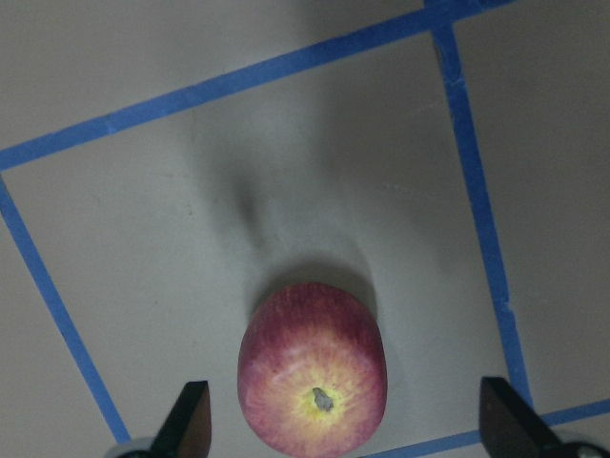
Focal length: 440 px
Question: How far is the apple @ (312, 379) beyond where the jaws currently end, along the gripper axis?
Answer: Approximately 0.028m.

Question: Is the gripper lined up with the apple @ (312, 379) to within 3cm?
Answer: yes

